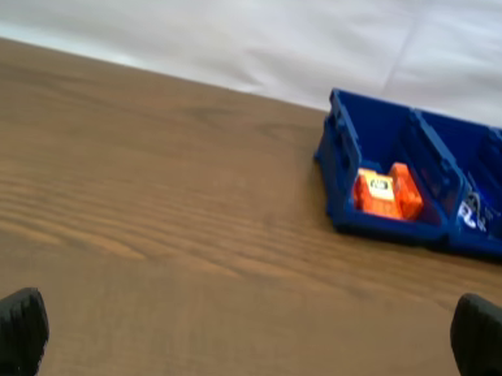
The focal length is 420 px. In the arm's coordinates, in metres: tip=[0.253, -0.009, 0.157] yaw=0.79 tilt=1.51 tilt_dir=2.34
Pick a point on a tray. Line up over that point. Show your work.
Tray: pixel (347, 155)
Spot straight below the gripper: below the picture
Error right in the picture: about 0.107 m
Error up in the picture: about 0.280 m
Picture right, in the arm's axes = (cos(yaw), sin(yaw)) = (cos(0.79), sin(0.79)) = (0.704, 0.710)
Picture up, in the arm's axes = (-sin(yaw), cos(yaw)) = (-0.710, 0.704)
Move = error right * picture right + error up * picture up = 0.107 * (0.704, 0.710) + 0.280 * (-0.710, 0.704) = (-0.123, 0.273) m
Target = tip + move = (0.253, -0.009) + (-0.123, 0.273) = (0.130, 0.264) m
Length of the move = sqrt((-0.123)^2 + 0.273^2) = 0.299 m
Lined up before the move (within 0.02 m)? 0.299 >= 0.02, so no
